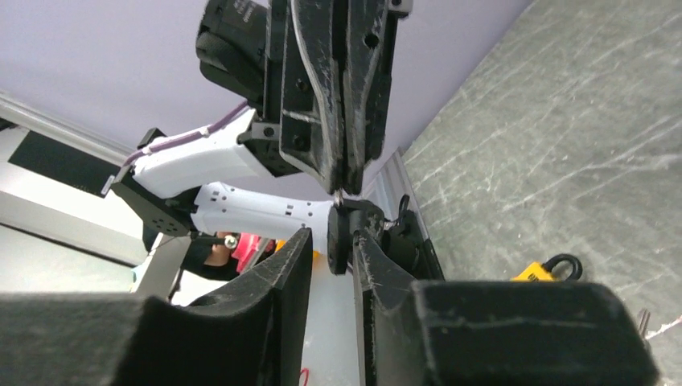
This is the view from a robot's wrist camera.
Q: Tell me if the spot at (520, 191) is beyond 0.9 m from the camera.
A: no
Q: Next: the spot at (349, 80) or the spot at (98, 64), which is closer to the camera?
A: the spot at (349, 80)
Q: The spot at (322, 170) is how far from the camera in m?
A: ~0.144 m
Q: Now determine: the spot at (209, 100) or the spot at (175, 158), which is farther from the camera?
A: the spot at (209, 100)
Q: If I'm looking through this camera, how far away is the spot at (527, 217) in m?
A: ~0.405 m
